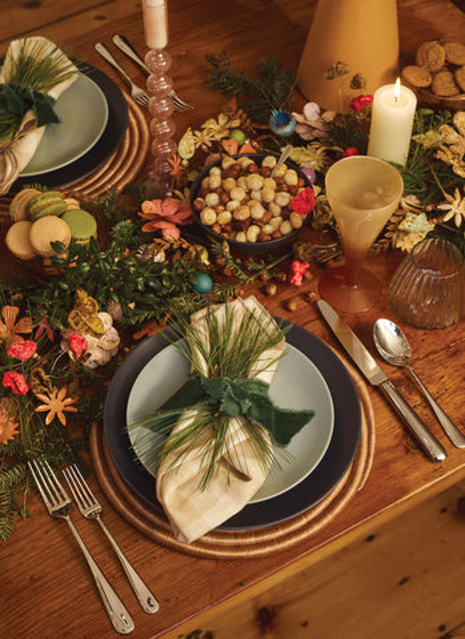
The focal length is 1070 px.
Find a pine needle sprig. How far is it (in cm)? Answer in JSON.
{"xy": [203, 420], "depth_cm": 112.7}
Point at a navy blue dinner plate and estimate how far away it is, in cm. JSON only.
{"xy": [267, 506], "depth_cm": 111.3}
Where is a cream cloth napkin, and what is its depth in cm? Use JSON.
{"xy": [231, 467], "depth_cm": 110.4}
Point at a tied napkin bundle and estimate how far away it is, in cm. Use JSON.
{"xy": [221, 420], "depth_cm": 112.3}
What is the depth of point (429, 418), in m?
1.203
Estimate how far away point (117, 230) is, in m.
1.295
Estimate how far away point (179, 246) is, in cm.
132.4
